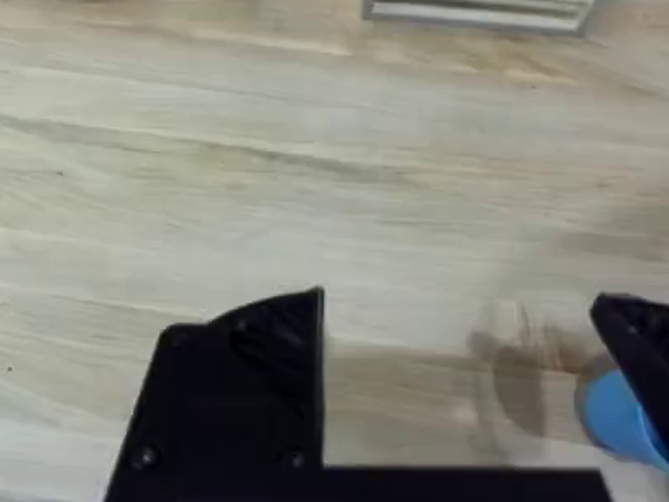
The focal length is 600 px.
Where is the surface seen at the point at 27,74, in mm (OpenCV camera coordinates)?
(-256, -146, 496)

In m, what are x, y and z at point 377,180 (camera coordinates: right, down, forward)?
(0.033, -0.055, 0.467)

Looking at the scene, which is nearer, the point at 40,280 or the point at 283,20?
the point at 40,280

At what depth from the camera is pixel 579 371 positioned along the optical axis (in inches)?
16.80

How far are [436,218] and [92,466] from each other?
306 mm

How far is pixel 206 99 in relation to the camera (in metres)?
0.49

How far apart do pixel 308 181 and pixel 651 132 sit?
0.895 ft

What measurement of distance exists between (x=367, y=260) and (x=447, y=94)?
0.15 meters

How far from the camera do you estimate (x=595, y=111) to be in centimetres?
48.1

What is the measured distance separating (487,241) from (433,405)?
0.423 ft

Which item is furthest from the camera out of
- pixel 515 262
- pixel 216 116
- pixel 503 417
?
pixel 216 116

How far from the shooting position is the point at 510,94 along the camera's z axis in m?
0.49

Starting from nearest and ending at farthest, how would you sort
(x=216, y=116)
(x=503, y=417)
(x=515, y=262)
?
(x=503, y=417), (x=515, y=262), (x=216, y=116)

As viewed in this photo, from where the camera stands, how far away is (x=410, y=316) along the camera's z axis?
0.44 m

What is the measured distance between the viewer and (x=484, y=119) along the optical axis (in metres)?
0.48

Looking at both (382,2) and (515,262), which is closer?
(515,262)

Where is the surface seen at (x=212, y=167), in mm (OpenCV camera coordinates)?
(-96, -66, 472)

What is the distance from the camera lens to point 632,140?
0.47m

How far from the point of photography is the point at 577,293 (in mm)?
441

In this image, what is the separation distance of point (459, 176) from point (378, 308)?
0.12 meters

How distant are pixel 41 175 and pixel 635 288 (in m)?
0.46

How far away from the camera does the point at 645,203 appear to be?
460 mm

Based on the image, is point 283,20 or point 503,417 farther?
point 283,20
